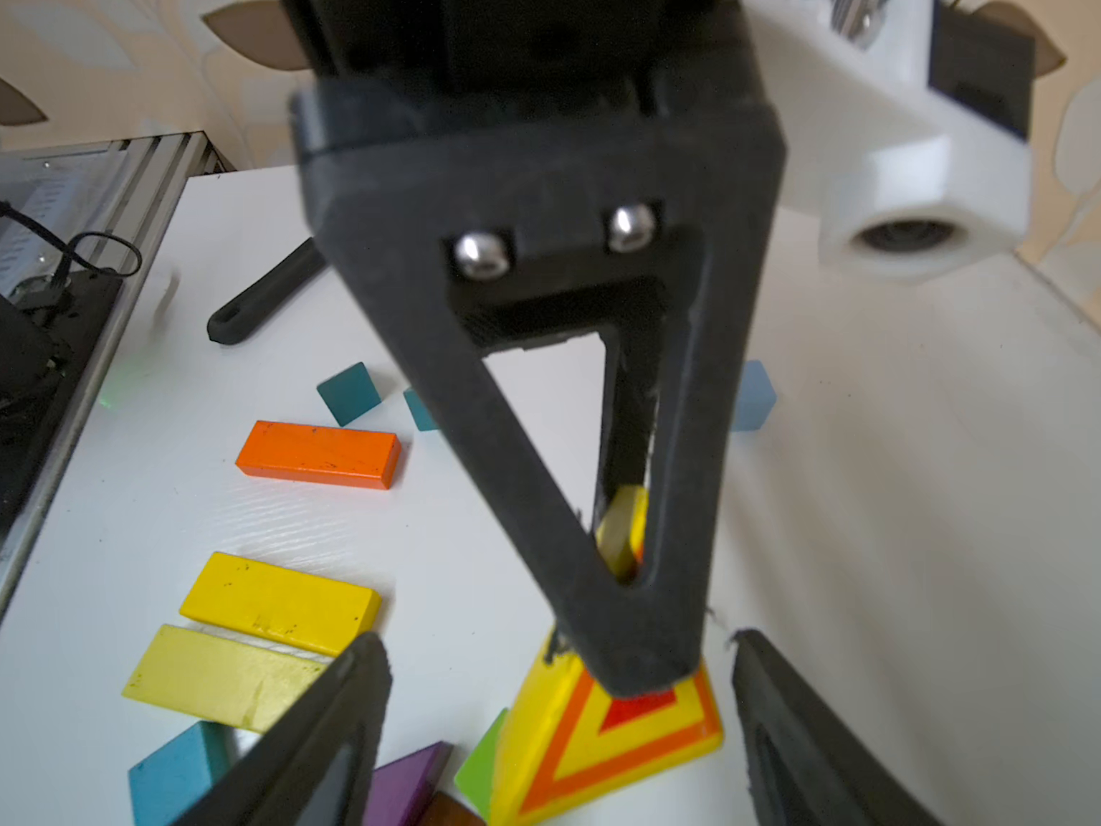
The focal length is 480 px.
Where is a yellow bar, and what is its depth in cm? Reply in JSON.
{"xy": [261, 600], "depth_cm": 24.5}
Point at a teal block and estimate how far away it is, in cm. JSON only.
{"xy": [175, 776], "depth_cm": 20.1}
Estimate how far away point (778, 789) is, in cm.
8.0
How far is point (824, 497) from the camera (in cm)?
27.9
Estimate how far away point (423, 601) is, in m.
0.25
